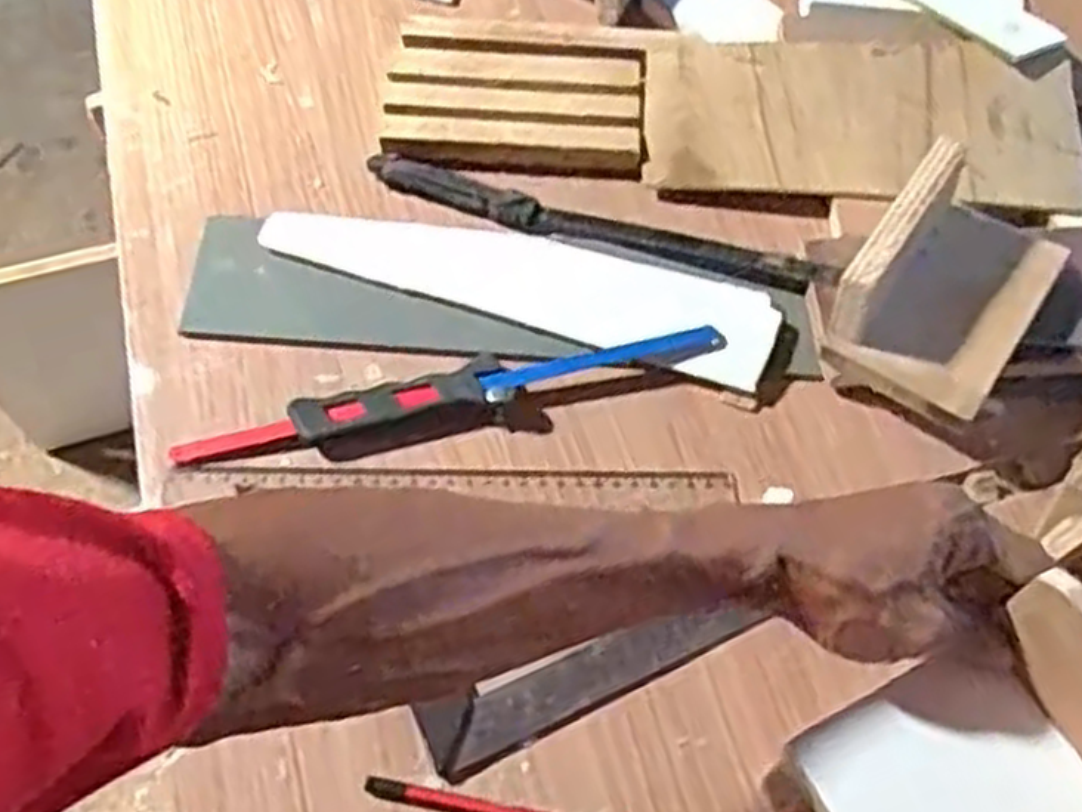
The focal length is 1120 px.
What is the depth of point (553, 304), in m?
0.651
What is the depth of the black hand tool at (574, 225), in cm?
68.3
